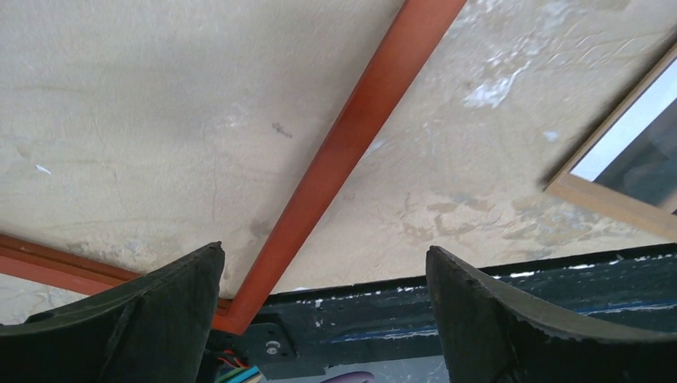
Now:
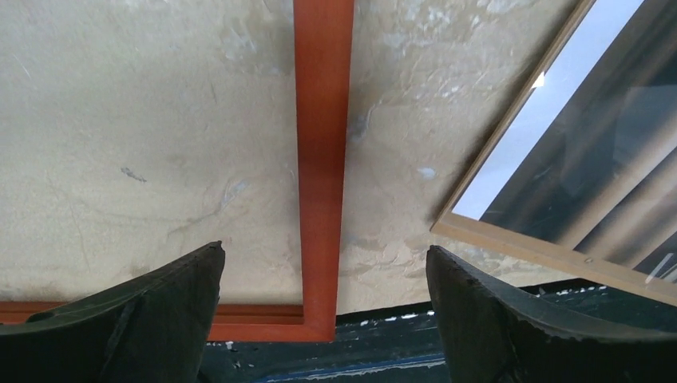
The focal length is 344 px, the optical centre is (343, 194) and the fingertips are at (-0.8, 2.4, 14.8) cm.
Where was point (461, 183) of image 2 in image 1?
[584, 147]
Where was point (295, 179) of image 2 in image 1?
[430, 138]
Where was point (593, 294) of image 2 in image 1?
[669, 261]
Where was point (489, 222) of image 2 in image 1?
[602, 184]
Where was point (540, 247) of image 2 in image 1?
[642, 210]
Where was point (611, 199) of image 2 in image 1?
out of view
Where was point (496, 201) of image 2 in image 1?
[613, 164]
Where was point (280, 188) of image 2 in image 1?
[414, 147]
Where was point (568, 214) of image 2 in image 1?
out of view
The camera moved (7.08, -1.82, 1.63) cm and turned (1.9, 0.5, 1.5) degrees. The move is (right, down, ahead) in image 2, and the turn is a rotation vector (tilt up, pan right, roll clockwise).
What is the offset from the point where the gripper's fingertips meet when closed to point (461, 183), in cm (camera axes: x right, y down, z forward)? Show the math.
Match in image 1: (584, 147)
Lens distortion: small
With the camera's turn undone = (584, 147) rotated by (-1.9, -0.5, -1.5) degrees = (577, 153)
Parallax in x = 577 − 461 = 116 px
Pixels from centre = 577 − 343 = 234 px
Depth = (focal length × move right − pixels from centre × move ahead) / parallax = (344 × 7.08 − 234 × 1.63) / 116 = (2435.52 − 381.42) / 116 = 2054.1 / 116 = 17.7 cm
Right of the camera = (x − centre x) × depth / focal length = (461 − 343) × 17.7 / 344 = 6.1 cm
Down from the camera = (y − centre y) × depth / focal length = (183 − 194) × 17.7 / 344 = -0.6 cm
Offset = (right, down, depth) − fingertips = (6.1, -0.6, 17.7) − (-0.8, 2.4, 14.8) = (6.9, -3.0, 2.9) cm
Between the fingers? no
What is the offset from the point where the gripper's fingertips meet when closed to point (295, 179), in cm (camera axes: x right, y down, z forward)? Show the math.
Match in image 1: (430, 138)
Lens distortion: small
With the camera's turn undone = (430, 138) rotated by (-1.9, -0.5, -1.5) degrees = (425, 148)
Parallax in x = 425 − 295 = 130 px
Pixels from centre = 425 − 343 = 82 px
Depth = (focal length × move right − pixels from centre × move ahead) / parallax = (344 × 7.08 − 82 × 1.63) / 130 = (2435.52 − 133.66) / 130 = 2301.86 / 130 = 17.7 cm
Right of the camera = (x − centre x) × depth / focal length = (295 − 343) × 17.7 / 344 = -2.5 cm
Down from the camera = (y − centre y) × depth / focal length = (179 − 194) × 17.7 / 344 = -0.8 cm
Offset = (right, down, depth) − fingertips = (-2.5, -0.8, 17.7) − (-0.8, 2.4, 14.8) = (-1.7, -3.2, 2.9) cm
Between the fingers? no
